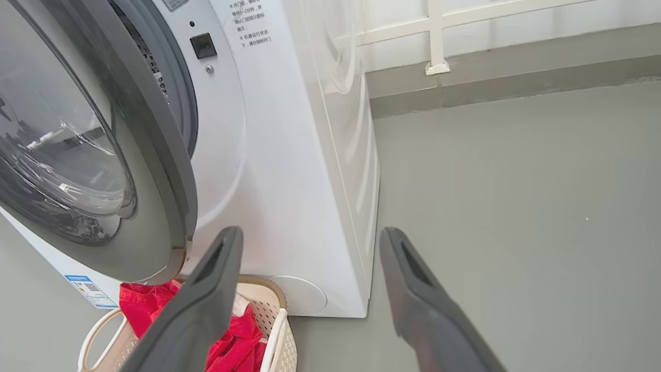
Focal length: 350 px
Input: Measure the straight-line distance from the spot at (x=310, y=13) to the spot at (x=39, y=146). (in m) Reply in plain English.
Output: Straight-line distance, the spot at (x=310, y=13) to the spot at (x=39, y=146): 0.430 metres.
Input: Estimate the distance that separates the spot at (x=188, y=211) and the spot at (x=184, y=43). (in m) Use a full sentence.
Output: The 3D distance between the spot at (x=188, y=211) and the spot at (x=184, y=43) comes to 0.187 metres.
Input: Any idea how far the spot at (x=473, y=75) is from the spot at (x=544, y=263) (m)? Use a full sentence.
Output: Measured in 3D, the distance from the spot at (x=473, y=75) to the spot at (x=544, y=263) is 0.754 metres.
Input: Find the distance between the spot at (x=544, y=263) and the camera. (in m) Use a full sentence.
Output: As far as I can tell, the spot at (x=544, y=263) is 0.641 metres from the camera.
